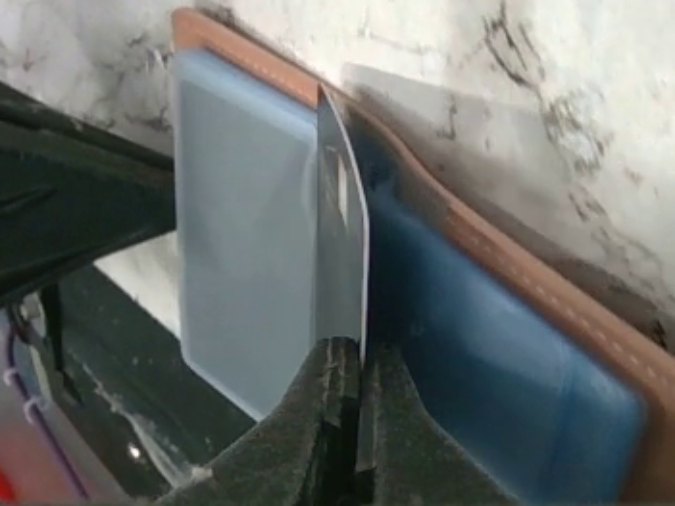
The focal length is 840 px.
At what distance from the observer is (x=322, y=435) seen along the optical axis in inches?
3.89

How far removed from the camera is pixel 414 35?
145 millimetres

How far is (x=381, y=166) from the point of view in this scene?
156 mm

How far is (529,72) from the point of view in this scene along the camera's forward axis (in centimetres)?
12.6

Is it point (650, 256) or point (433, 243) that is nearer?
point (650, 256)

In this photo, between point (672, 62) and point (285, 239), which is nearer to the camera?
point (672, 62)

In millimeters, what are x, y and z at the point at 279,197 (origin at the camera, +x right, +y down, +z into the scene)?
(-12, -12, 179)

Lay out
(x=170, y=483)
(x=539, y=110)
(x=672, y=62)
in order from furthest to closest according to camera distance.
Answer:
(x=170, y=483)
(x=539, y=110)
(x=672, y=62)

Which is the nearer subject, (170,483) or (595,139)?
(595,139)

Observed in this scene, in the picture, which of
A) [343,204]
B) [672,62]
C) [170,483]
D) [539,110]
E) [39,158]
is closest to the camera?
[672,62]

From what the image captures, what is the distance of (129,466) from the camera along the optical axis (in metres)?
0.38

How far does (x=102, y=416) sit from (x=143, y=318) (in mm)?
103

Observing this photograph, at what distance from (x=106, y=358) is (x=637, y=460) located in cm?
29.0

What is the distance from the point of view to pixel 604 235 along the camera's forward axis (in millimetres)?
123

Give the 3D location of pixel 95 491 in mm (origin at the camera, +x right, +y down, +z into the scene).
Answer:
(-131, 130, 464)

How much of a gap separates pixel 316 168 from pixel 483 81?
0.04 meters

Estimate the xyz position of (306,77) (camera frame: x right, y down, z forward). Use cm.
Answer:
(-0.6, -3.5, 16.9)

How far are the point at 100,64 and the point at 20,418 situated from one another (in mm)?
401

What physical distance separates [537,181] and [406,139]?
0.105ft

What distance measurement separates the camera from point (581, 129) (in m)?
0.12

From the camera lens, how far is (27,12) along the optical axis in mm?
316

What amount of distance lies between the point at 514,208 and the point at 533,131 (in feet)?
0.05

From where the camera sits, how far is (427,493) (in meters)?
0.08
